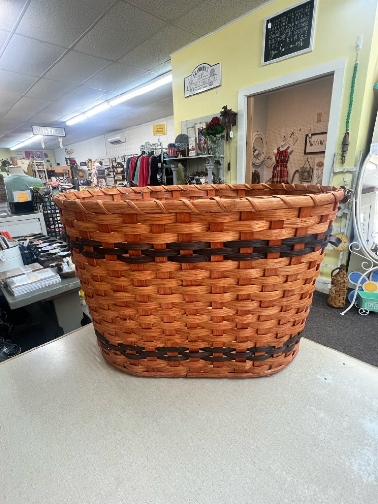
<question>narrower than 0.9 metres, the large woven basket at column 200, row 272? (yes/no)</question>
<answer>Yes</answer>
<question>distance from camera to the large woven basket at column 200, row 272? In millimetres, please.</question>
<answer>It's 502 millimetres away.</answer>
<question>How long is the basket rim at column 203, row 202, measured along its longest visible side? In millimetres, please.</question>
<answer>I'd guess 476 millimetres.</answer>
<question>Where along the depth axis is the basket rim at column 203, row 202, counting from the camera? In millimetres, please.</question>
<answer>It's 474 millimetres away.</answer>
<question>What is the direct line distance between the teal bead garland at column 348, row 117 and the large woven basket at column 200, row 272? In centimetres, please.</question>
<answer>It comes to 192.6 centimetres.</answer>
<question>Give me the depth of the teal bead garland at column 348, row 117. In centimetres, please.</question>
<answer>191.3 centimetres.</answer>
